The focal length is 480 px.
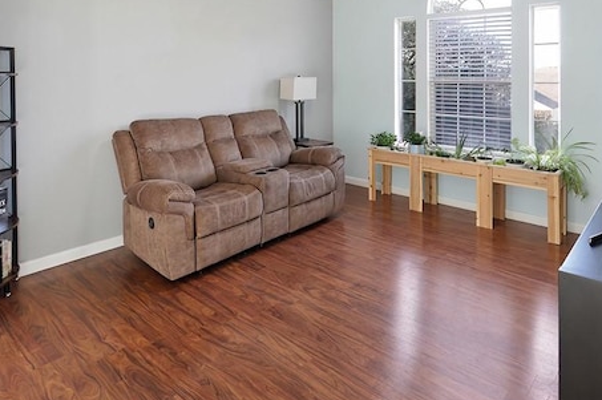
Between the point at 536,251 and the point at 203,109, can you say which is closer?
the point at 536,251

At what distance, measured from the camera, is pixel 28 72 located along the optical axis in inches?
139

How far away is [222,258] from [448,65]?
3.39 meters

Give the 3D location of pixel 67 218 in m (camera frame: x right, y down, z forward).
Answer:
(-1.86, 0.14, 3.90)

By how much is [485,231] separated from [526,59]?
5.76 feet

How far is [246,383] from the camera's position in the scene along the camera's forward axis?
231 cm

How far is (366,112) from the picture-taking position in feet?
20.0

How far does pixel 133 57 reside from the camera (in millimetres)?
4156

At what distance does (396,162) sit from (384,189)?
63 cm

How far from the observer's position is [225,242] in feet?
12.1

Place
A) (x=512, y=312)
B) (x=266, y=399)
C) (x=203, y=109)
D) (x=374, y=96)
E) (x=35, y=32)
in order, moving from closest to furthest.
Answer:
(x=266, y=399) < (x=512, y=312) < (x=35, y=32) < (x=203, y=109) < (x=374, y=96)

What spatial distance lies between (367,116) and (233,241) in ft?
9.99

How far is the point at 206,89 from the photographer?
480cm

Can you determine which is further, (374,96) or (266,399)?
(374,96)

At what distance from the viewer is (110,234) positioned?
4.21m

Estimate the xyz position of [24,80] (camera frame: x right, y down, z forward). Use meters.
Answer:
(-2.01, -0.88, 3.53)

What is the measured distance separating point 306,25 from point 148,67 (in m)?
2.36

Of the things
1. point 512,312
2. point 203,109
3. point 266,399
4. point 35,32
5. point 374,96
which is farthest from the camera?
point 374,96

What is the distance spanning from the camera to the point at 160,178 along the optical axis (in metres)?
3.88

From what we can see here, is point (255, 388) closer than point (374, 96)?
Yes

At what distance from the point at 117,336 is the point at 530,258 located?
3.09 metres

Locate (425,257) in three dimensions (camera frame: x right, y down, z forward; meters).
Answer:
(1.02, 0.46, 3.87)

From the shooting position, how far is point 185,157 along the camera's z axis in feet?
13.6
